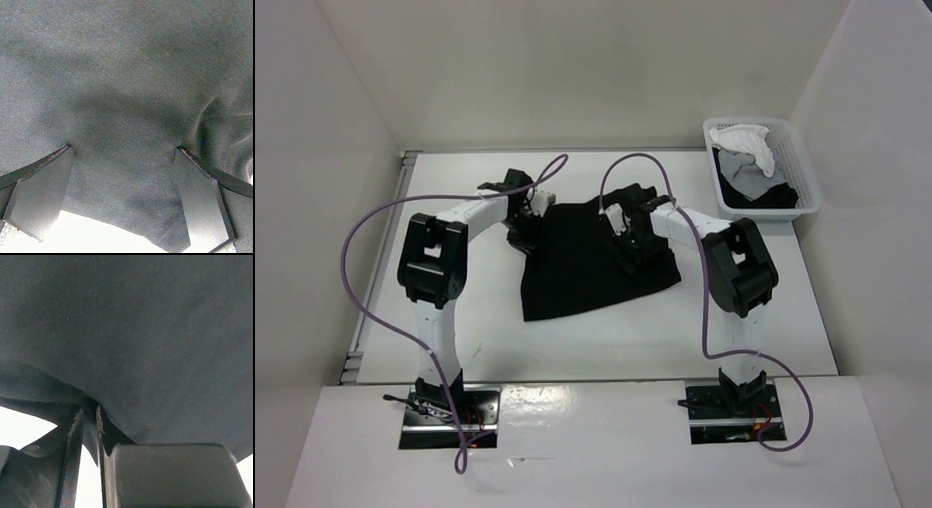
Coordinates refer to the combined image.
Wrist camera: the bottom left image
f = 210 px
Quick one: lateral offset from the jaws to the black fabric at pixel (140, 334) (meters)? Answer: 0.032 m right
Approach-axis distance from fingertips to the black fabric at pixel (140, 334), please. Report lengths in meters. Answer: approximately 0.020 m
